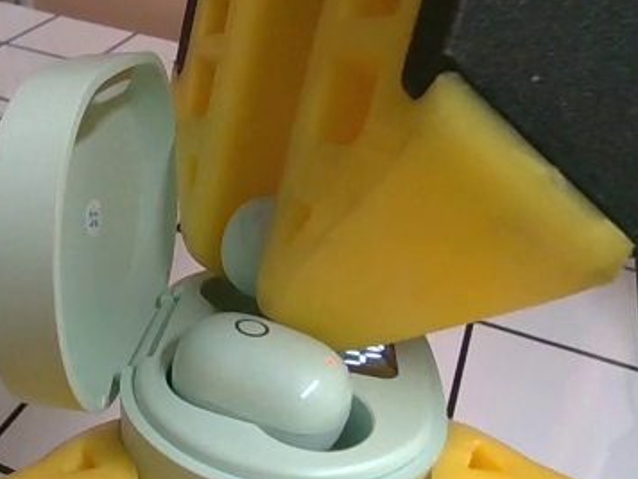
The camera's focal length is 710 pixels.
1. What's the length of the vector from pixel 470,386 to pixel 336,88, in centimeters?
34.1cm.
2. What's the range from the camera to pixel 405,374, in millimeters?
90mm.
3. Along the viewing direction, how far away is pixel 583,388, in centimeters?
40.5cm.
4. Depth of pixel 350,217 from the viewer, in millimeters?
73mm.
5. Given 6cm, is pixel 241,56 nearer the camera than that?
No.
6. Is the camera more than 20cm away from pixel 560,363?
Yes.
